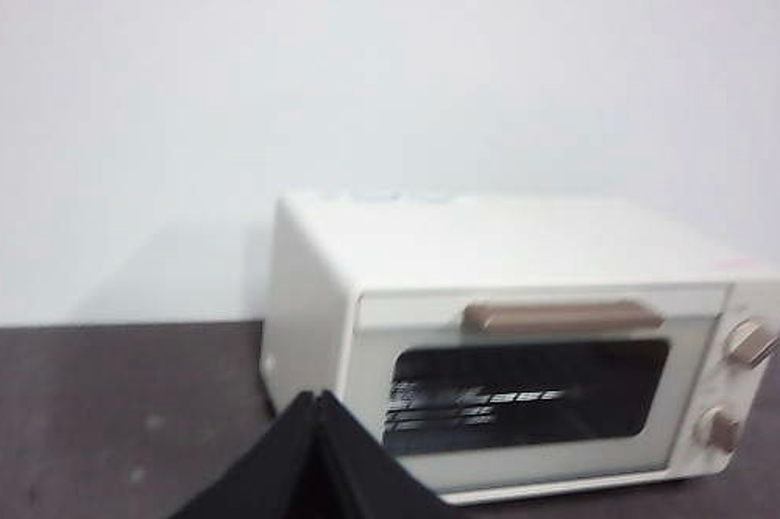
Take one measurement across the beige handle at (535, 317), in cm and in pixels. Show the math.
True size: about 13.5 cm
Edge pixels: (463, 319), (658, 315)
Size in the image = sqrt((658 - 463)^2 + (319 - 315)^2) = 195 px
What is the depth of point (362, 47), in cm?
77.0
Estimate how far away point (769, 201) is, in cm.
100.8
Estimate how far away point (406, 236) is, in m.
0.53
